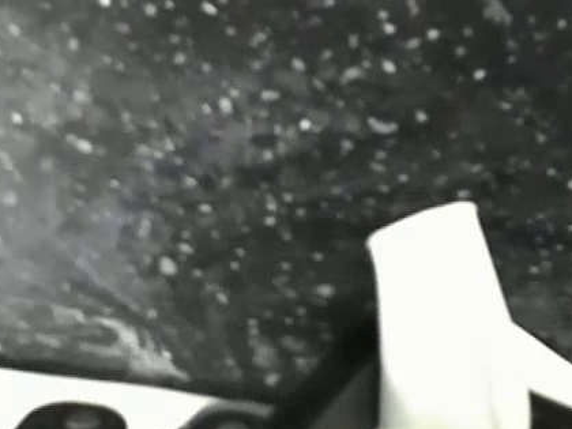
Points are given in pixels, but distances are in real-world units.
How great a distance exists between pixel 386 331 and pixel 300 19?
48mm

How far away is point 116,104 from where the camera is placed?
152 mm

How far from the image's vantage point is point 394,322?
0.501 ft

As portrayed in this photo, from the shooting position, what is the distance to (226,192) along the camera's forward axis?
0.15 meters

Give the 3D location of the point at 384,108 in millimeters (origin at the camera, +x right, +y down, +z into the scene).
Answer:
(14, -15, 149)

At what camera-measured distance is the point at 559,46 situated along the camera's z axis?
0.472ft

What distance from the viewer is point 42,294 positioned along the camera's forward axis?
0.538 ft

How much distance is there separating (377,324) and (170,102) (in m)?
0.05

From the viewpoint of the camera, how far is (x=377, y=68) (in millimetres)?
147

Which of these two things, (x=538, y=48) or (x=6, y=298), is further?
(x=6, y=298)

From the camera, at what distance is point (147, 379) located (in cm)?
16.8

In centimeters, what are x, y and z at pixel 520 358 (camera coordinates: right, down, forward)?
(3.6, 2.3, 15.9)

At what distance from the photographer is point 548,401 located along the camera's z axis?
0.14 metres

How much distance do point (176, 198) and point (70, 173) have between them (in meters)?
0.02

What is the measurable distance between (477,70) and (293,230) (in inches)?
1.42

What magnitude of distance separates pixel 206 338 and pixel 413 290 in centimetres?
3.5

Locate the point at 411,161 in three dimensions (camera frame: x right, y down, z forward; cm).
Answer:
(1.8, -0.8, 15.1)

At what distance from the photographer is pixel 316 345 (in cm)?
16.3

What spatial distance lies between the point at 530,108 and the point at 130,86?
2.29 inches

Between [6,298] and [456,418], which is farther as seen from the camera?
[6,298]
